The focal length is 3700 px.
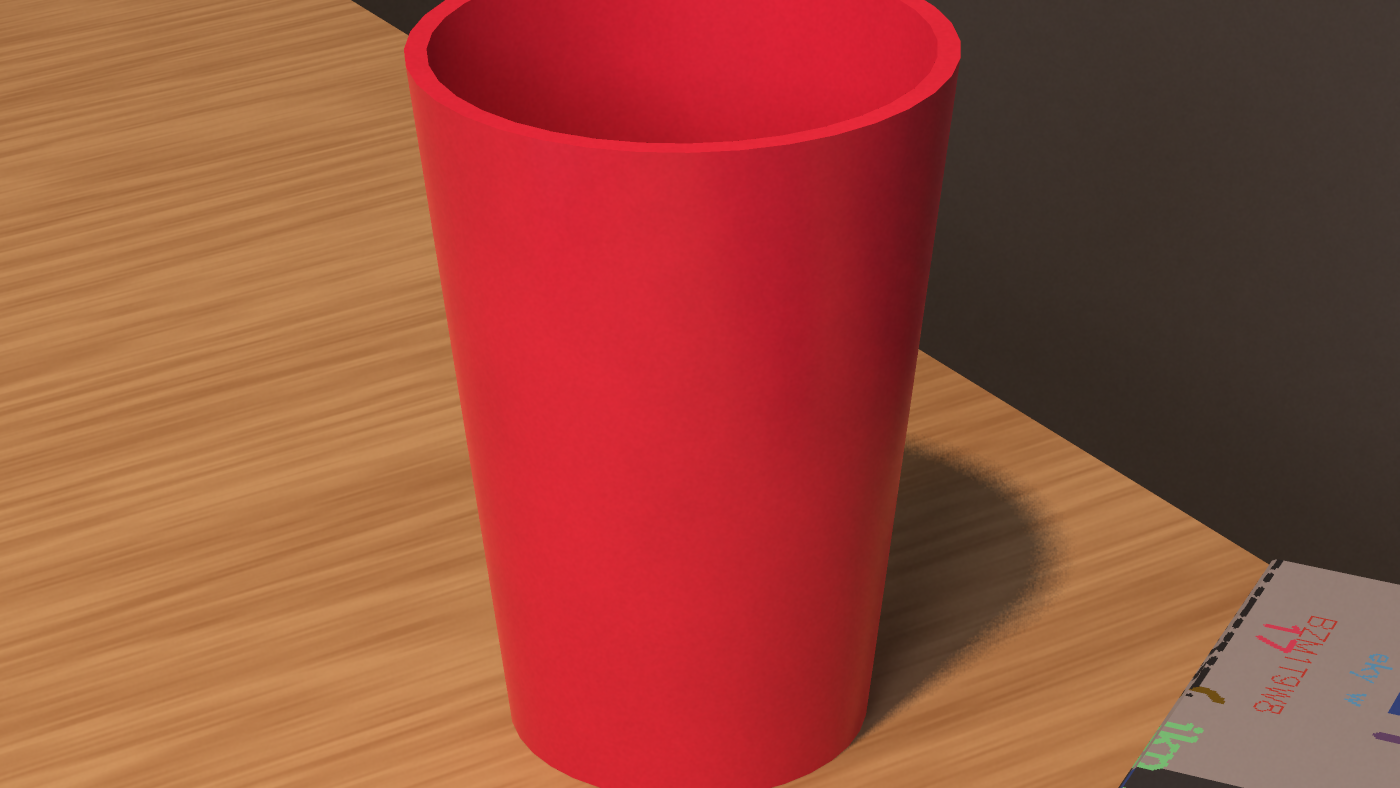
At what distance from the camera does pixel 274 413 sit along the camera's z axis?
0.620 metres

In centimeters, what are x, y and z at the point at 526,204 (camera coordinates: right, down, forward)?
(-2.2, -2.4, 46.8)

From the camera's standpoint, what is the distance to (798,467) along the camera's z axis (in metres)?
0.487

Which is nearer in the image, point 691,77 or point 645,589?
point 645,589

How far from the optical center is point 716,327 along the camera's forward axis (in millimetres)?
471

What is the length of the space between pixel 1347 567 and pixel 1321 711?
473 mm

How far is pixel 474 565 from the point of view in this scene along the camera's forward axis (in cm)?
57.2

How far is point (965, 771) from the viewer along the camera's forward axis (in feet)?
1.701

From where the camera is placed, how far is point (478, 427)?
0.500 meters

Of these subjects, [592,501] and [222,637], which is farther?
[222,637]

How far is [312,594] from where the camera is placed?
22.23 inches

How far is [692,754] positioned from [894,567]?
7.4cm

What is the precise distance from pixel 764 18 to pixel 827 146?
0.063 m

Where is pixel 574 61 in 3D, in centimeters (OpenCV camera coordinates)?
(-1.8, -4.7, 52.2)

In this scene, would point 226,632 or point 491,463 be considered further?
point 226,632

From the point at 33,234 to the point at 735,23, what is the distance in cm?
20.9

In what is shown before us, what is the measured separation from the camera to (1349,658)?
403mm

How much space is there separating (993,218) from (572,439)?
0.472 m

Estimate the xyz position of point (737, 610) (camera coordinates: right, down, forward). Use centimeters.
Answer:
(0.5, 2.9, 49.6)

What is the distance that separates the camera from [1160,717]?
531 millimetres

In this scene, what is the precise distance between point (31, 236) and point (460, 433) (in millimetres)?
117
